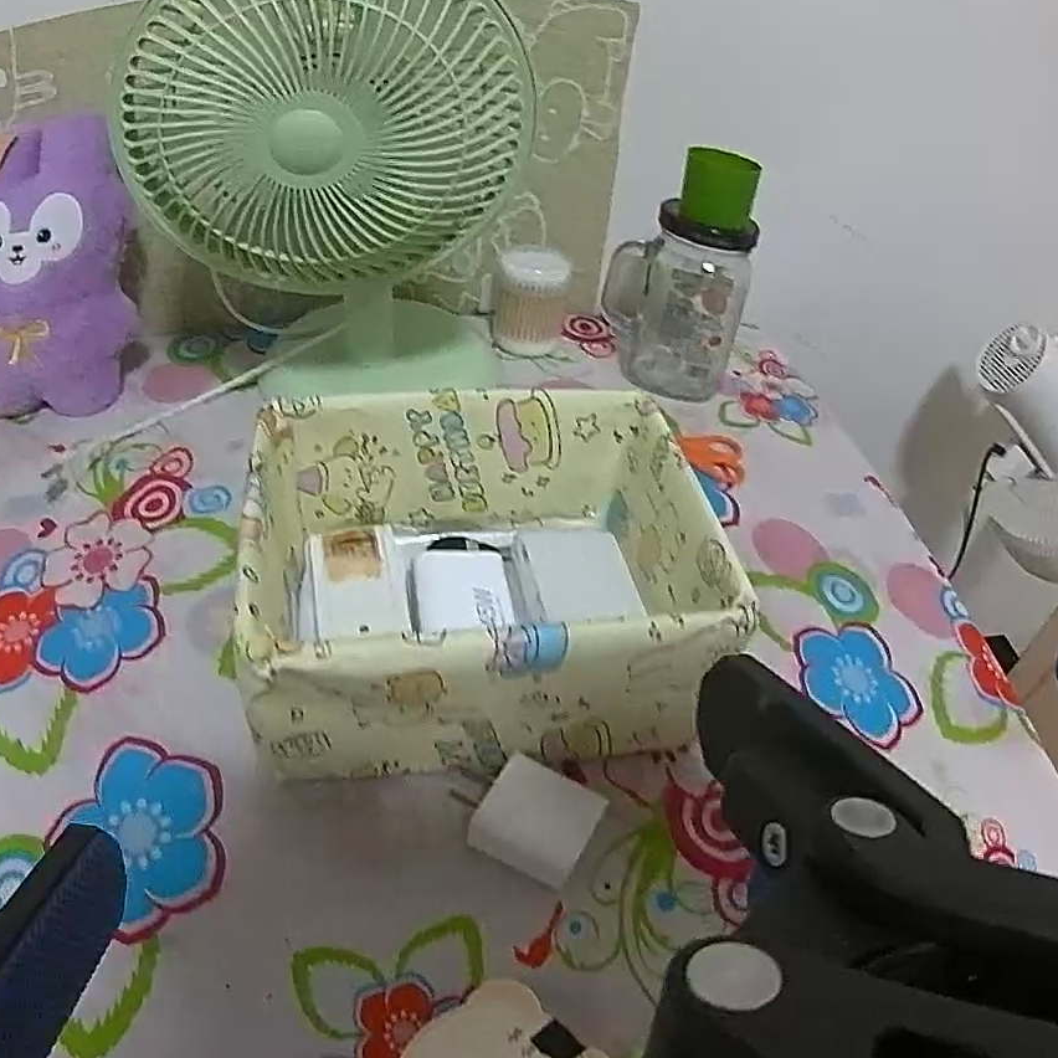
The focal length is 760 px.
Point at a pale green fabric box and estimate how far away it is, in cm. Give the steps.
Position in the image: (349, 708)
Opposite edges: (238, 589), (743, 572)
Size in pixels = sqrt((743 - 238)^2 + (589 - 572)^2) = 505 px
Actual size ≈ 19.7 cm
Depth = focal length * actual size / size in pixels = 760 * 19.7 / 505 = 29.6 cm
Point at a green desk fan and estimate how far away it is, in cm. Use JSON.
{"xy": [322, 119], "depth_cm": 29.4}
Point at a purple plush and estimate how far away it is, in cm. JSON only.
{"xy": [52, 316], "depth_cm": 45.3}
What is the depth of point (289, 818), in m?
0.318
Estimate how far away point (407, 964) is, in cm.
27.8
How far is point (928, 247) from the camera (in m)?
0.594
